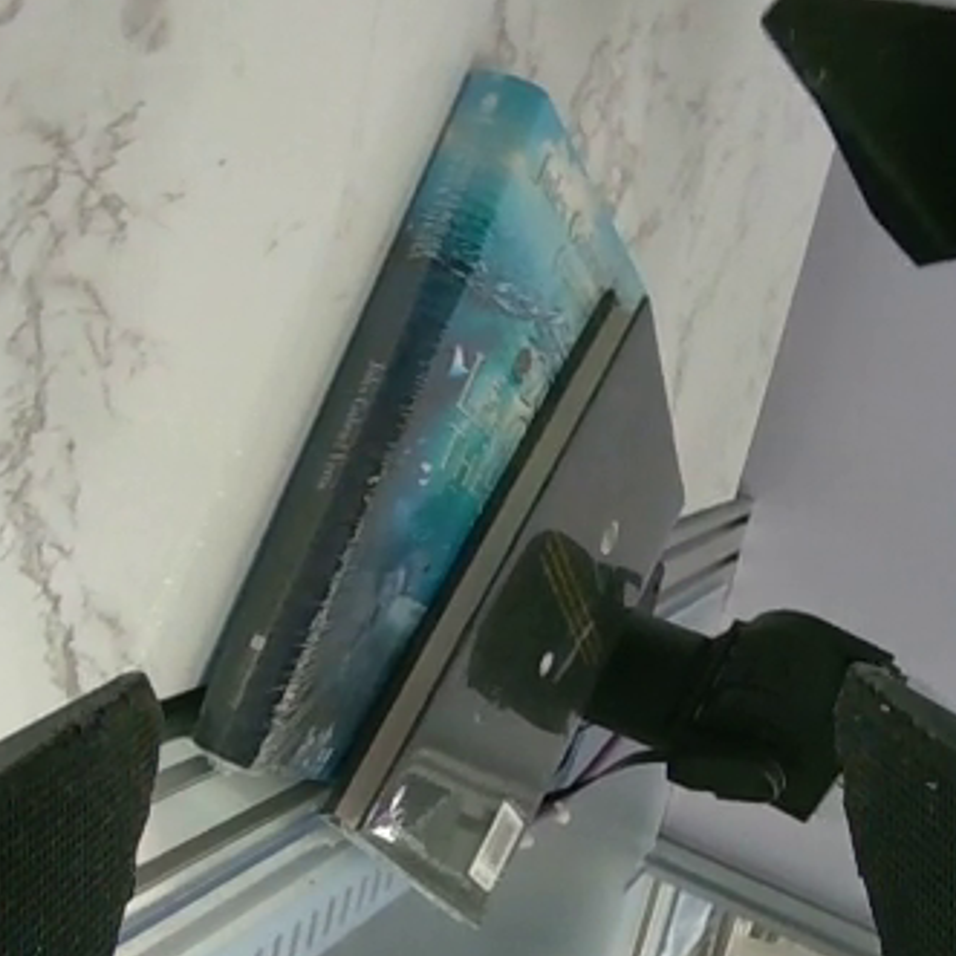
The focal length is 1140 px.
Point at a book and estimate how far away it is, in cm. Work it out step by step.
Location: (501, 261)
Opposite edges: (295, 775), (571, 148)
Size in the image = √((571 − 295)² + (775 − 148)²) = 685 px
Physical size ≈ 21.3 cm
Depth = focal length × physical size ÷ size in the image = 1140 × 21.3 ÷ 685 = 35.4 cm
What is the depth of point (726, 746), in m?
0.513
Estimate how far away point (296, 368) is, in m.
0.317
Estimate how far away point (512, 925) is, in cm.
65.1
